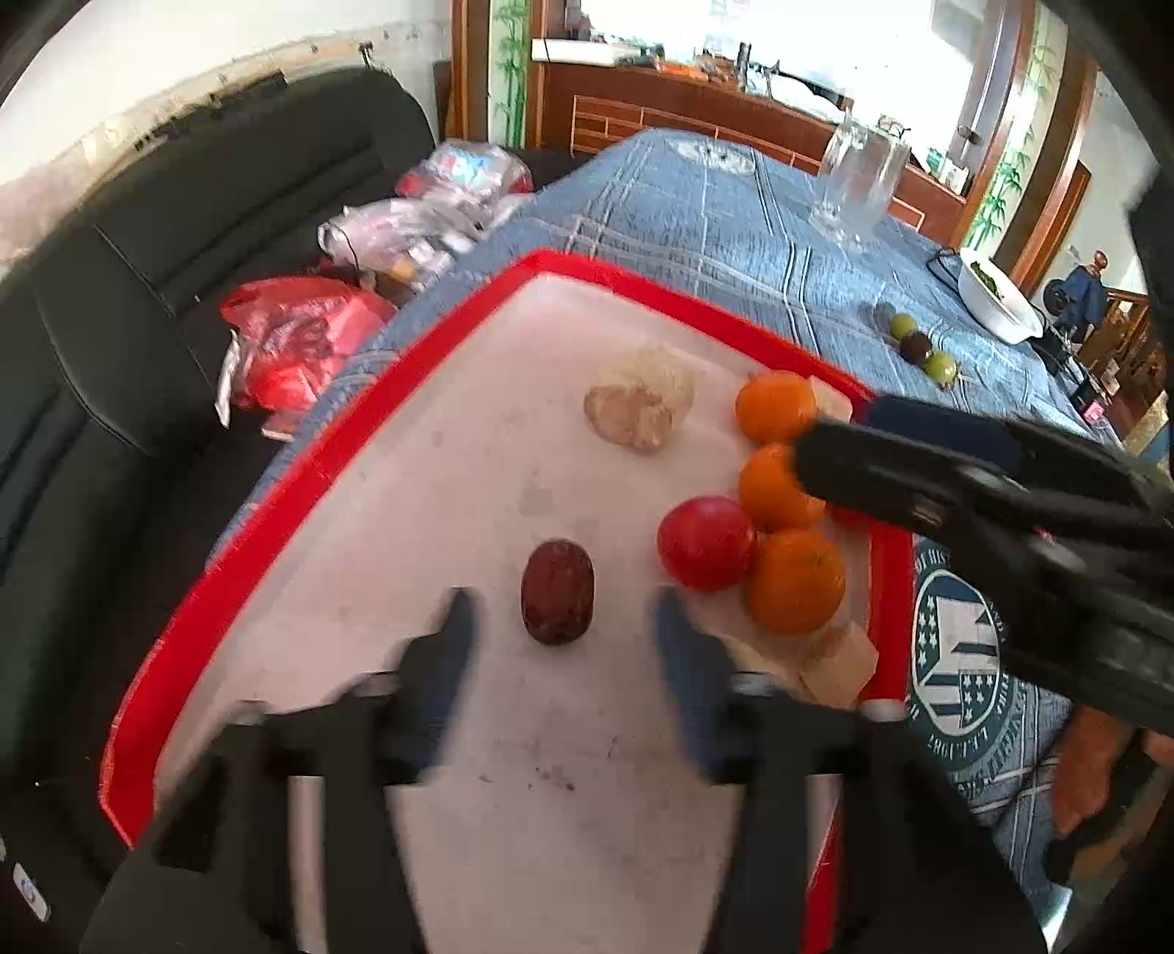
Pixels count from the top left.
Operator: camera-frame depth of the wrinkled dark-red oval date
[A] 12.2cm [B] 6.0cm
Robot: A
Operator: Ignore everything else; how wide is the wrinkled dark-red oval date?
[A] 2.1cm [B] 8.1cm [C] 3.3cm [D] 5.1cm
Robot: A
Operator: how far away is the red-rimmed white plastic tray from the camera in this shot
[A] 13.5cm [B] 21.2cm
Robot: A
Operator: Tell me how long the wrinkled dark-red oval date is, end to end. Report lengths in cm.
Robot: 3.1cm
